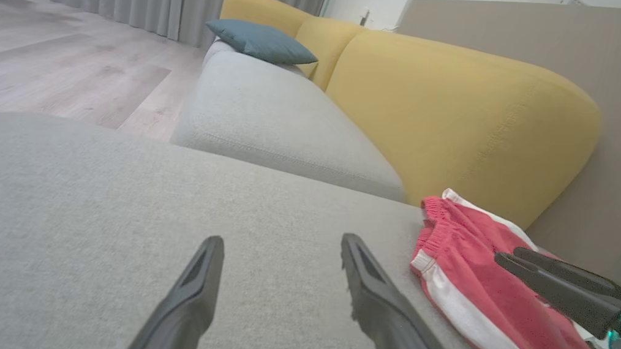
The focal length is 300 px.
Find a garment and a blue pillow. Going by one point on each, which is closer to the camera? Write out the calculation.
Garment: at (521, 332), depth ≈ 25.6 cm
Blue pillow: at (259, 40), depth ≈ 150.6 cm
Depths: 25.6 < 150.6
Closer: garment
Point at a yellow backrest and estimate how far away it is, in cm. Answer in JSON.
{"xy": [480, 124], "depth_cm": 63.2}
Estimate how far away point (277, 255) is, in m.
0.278
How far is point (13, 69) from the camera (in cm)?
128.4
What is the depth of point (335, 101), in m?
1.412
